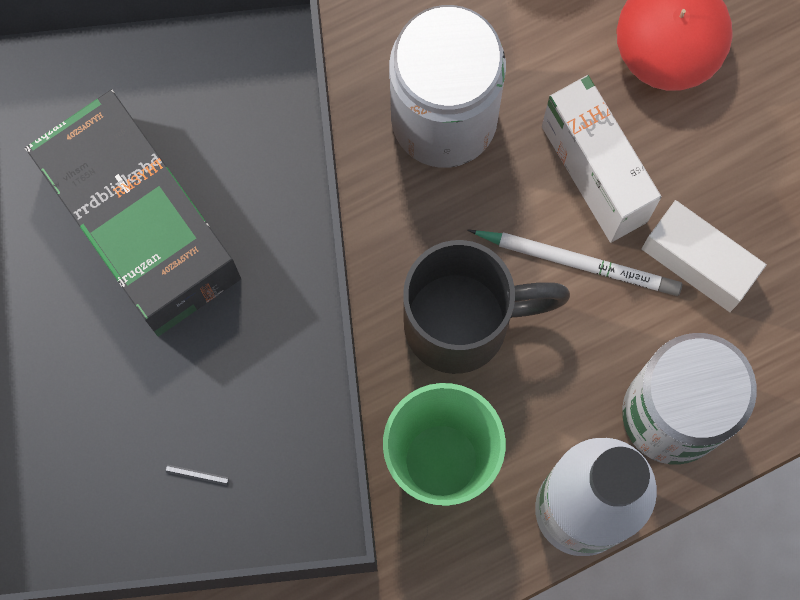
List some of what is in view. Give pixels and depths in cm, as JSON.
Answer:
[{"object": "mug", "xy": [467, 305], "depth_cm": 127.3}, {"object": "bottle", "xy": [595, 497], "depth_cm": 104.9}]

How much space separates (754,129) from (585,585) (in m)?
0.80

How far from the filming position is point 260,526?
4.099ft

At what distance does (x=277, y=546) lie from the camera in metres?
1.25

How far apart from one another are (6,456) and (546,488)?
1.153 ft

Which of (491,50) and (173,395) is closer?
(491,50)

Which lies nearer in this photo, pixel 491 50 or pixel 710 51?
pixel 491 50

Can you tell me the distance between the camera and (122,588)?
1.13m

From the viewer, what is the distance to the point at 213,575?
1.13m

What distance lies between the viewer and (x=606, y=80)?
130.4cm

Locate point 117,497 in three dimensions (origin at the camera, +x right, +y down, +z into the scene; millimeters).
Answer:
(-179, 125, 1253)

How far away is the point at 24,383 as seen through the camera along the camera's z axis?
49.85 inches

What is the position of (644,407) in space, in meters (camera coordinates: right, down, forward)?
(0.143, 0.063, 1.154)

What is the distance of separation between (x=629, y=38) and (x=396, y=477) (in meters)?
0.32

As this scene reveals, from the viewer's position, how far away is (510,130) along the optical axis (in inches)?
51.10

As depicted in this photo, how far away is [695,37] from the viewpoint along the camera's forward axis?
1.24 meters

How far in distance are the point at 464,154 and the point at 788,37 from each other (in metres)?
0.23
